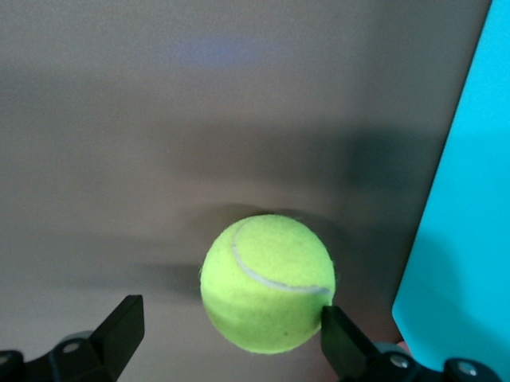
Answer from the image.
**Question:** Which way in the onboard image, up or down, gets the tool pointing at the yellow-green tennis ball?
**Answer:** Up

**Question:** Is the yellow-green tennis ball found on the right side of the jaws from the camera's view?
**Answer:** Yes

